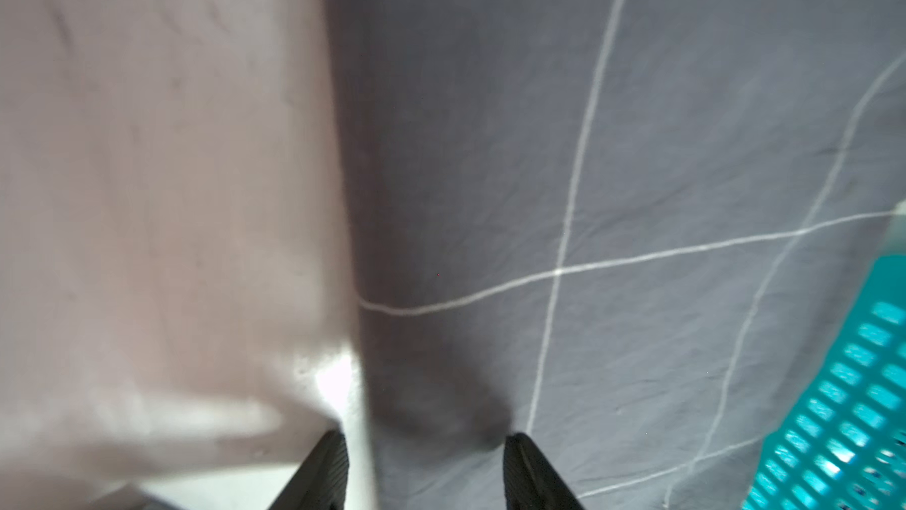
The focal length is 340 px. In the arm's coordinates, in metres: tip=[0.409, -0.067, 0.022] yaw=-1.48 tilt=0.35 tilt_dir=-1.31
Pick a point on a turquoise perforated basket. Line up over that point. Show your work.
Turquoise perforated basket: pixel (823, 508)
Going straight down, the gripper lands at: (423, 453)
Offset right in the image ≈ 0.177 m
Offset up in the image ≈ -0.070 m
Image right, in the arm's axes = (cos(yaw), sin(yaw)) = (cos(-1.48), sin(-1.48)) = (0.091, -0.996)
Image up, in the arm's axes = (-sin(yaw), cos(yaw)) = (0.996, 0.091)
Move = offset right × image right + offset up × image up = 0.177 × (0.091, -0.996) + (-0.070) × (0.996, 0.091) = (-0.054, -0.183) m
Target = tip + move = (0.409, -0.067) + (-0.054, -0.183) = (0.355, -0.250) m
Length of the move = √((-0.054)² + (-0.183)²) = 0.191 m
Already lined up (within 0.02 m)? 0.191 ≥ 0.02, so no
